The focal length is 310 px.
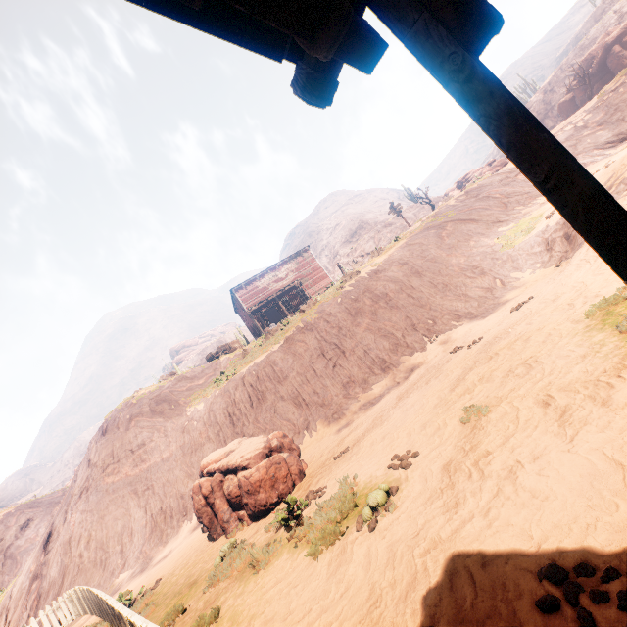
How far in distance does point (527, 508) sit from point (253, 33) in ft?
13.7

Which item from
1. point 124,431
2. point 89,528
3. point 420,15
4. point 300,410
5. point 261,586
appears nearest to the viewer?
point 420,15

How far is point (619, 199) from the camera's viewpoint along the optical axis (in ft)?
30.4

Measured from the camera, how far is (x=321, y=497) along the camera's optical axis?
6590mm

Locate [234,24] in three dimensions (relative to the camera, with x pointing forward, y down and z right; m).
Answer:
(1.41, -1.30, -0.35)

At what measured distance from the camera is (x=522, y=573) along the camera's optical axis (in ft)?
8.03

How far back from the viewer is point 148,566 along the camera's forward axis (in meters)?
11.6

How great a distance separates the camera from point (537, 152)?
1395mm

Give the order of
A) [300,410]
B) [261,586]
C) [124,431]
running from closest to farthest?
[261,586]
[300,410]
[124,431]

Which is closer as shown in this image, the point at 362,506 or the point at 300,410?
the point at 362,506

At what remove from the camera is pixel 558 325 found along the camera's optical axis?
6.57 m

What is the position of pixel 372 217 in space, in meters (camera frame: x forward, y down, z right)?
(62.09, -18.92, 11.74)

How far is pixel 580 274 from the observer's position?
8.48 m

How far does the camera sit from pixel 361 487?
18.9ft

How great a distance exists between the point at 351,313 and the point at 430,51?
1519 centimetres

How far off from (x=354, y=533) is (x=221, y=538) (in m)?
6.21

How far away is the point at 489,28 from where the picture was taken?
1.37 meters

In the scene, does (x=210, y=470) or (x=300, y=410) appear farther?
(x=300, y=410)

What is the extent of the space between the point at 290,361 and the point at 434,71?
14.7 meters

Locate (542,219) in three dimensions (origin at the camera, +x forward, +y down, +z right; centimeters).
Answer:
(1454, -434, 1061)

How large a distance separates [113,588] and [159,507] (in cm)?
288

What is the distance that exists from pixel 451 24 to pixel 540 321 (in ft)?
26.2
